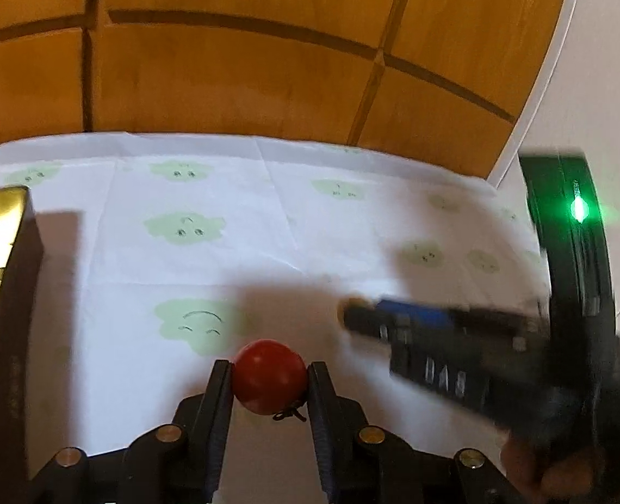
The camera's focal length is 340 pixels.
What's the depth to the surface at (216, 13)?
Answer:
Estimated at 0.318 meters.
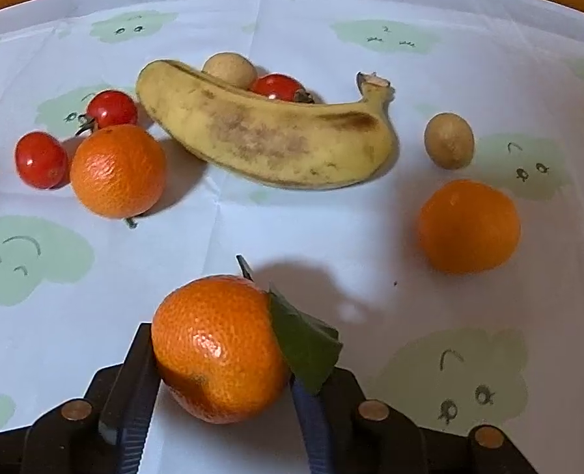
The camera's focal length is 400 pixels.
What's the depth to the surface at (8, 445)?
Answer:
Estimated at 0.059 meters.
